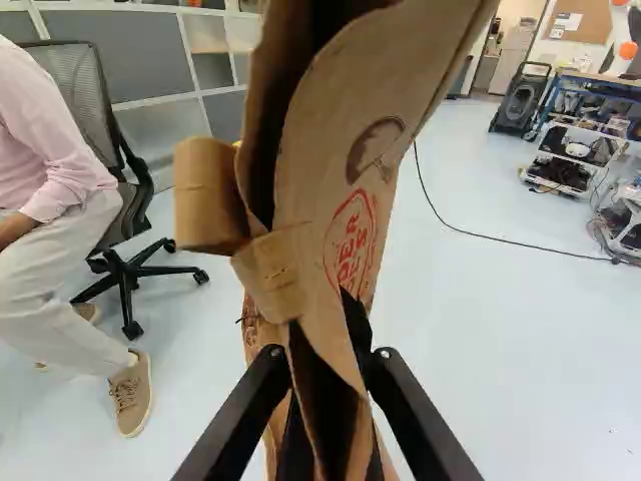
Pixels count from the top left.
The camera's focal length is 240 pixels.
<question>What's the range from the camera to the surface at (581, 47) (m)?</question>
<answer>Approximately 4.52 m</answer>
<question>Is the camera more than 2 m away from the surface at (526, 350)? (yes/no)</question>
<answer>No</answer>
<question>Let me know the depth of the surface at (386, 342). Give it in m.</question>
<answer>Approximately 1.05 m</answer>
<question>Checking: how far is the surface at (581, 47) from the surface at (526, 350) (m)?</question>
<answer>Approximately 7.07 m</answer>
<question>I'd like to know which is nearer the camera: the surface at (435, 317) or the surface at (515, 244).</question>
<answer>The surface at (435, 317)</answer>
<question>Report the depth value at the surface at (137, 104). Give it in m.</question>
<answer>Approximately 1.52 m</answer>
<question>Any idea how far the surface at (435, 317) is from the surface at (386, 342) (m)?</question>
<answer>Approximately 0.29 m</answer>
